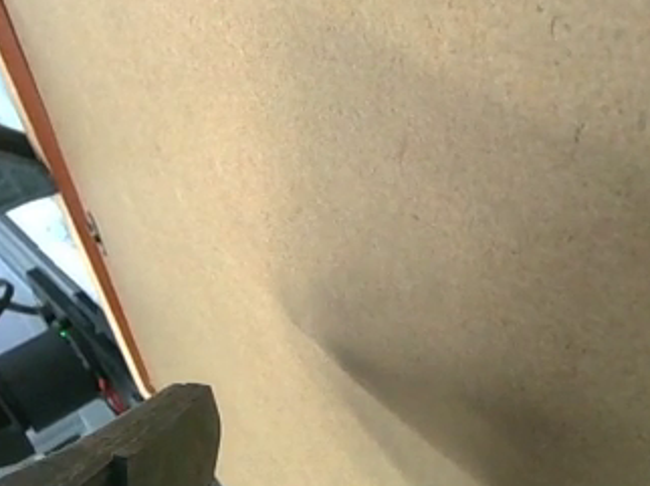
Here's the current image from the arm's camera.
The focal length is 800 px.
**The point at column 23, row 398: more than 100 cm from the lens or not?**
no

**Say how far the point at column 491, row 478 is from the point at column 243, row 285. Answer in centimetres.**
Approximately 9.6 cm.

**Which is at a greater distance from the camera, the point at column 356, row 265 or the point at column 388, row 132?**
The point at column 356, row 265 is the farther one.

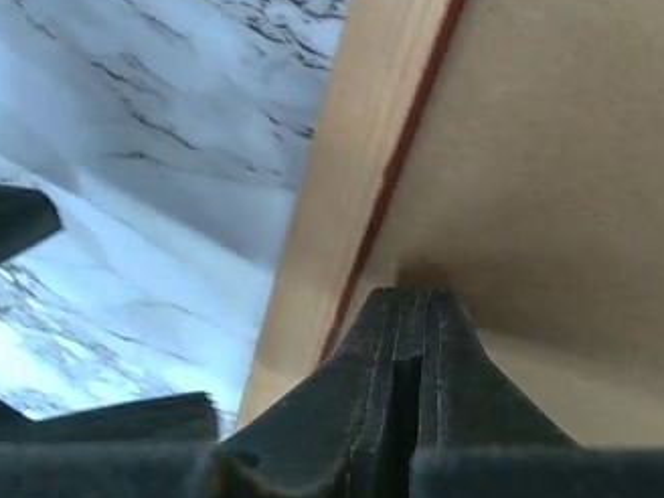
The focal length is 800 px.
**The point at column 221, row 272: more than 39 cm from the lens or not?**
no

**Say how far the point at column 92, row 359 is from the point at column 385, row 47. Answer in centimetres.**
Approximately 16.5 cm.

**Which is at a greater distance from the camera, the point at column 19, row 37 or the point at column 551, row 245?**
The point at column 19, row 37 is the farther one.

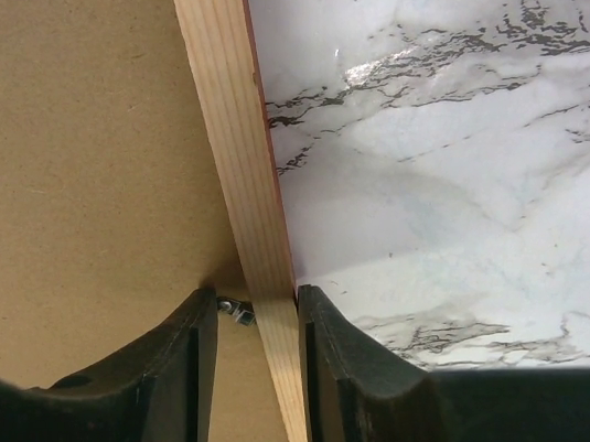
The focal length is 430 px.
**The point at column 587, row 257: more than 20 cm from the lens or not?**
no

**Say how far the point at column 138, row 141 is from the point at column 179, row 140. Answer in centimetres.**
Approximately 1.2 cm.

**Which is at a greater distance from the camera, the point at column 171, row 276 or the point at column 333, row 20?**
The point at column 171, row 276 is the farther one.

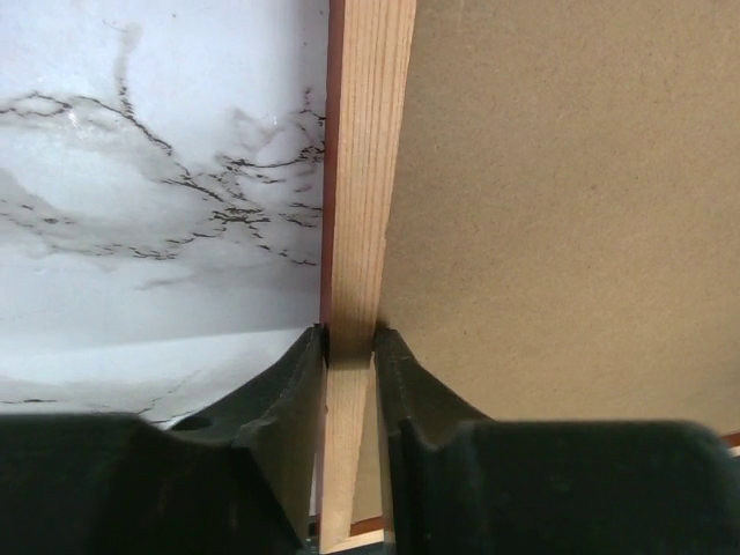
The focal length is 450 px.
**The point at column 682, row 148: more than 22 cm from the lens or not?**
no

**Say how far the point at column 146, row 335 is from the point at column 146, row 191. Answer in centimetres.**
Approximately 5.0 cm.

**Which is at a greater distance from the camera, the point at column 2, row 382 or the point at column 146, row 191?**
The point at column 2, row 382 is the farther one.

